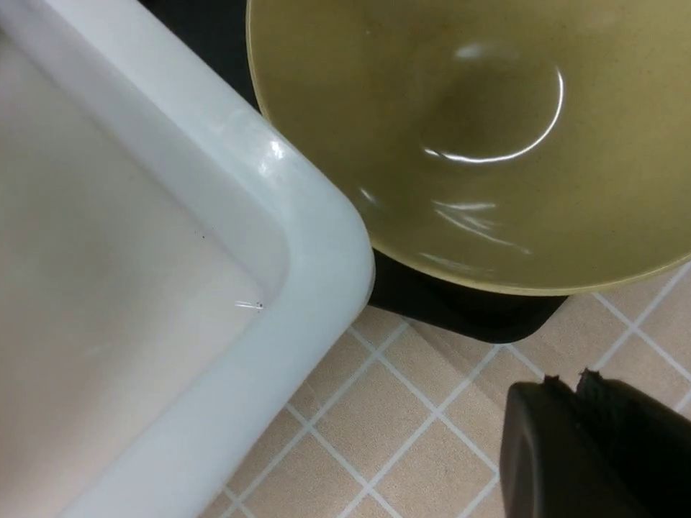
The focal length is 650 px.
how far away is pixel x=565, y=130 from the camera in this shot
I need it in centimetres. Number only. 32.2
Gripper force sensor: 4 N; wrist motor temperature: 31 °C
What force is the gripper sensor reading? 4 N
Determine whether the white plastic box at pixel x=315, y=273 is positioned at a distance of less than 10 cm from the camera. No
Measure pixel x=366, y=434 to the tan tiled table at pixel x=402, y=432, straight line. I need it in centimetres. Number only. 1.7
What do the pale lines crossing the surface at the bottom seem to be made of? Probably grout between tiles
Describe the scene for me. A white container with a rounded corner fills the left side, next to a shiny olive bowl at the top right that sits over something black. They rest on a surface of tan tiles with pale lines between them. A dark, blurry part of the gripper shows at the lower right.
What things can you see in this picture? A white container with rounded corners, an olive-coloured bowl, something black beneath the bowl, a tan tiled surface and a dark gripper part at the lower right.
